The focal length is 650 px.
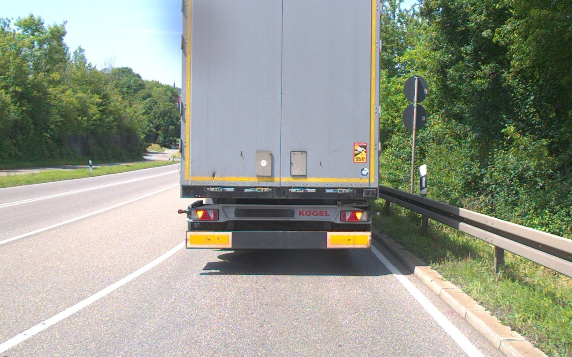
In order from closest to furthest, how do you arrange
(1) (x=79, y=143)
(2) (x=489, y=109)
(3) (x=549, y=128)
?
(3) (x=549, y=128) < (2) (x=489, y=109) < (1) (x=79, y=143)

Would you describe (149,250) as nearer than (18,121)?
Yes

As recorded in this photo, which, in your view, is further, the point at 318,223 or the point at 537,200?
the point at 537,200

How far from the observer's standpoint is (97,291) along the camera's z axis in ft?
24.0

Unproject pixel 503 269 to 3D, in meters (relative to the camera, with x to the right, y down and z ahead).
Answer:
(2.56, 1.03, 7.56)

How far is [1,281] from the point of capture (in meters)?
7.88

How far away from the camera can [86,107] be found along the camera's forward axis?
242 feet

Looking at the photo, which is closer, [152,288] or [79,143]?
[152,288]

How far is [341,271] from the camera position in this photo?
861 centimetres

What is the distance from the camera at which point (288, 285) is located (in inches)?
303

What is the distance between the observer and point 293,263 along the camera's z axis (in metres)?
9.39

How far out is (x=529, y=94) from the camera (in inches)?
551

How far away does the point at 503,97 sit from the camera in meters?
15.2

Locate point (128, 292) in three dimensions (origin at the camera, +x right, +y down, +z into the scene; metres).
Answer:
(-1.74, 1.20, 7.26)

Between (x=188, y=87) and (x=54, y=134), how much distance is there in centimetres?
5913

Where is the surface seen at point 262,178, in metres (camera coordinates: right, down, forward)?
(-0.29, -0.01, 8.14)

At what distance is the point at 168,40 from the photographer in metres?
8.06

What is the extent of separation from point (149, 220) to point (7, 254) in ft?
17.2

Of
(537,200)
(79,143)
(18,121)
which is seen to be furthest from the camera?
(79,143)

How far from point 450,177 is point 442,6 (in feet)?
15.2

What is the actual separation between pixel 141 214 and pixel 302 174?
924cm

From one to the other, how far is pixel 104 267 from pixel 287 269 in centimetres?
251

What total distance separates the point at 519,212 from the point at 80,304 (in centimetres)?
908
